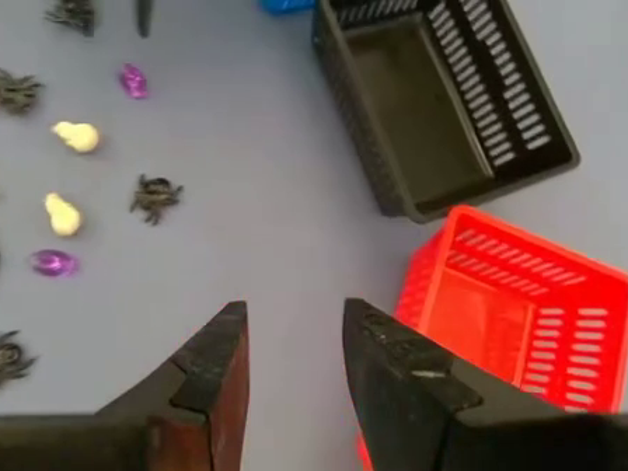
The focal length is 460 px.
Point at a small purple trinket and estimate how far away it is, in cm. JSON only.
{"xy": [52, 264], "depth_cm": 24.8}
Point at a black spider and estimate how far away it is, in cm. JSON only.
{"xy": [0, 363], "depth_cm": 23.6}
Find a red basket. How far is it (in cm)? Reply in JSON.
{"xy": [517, 302], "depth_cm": 29.0}
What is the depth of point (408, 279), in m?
0.272
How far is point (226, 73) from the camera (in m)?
0.289
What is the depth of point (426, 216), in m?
0.233
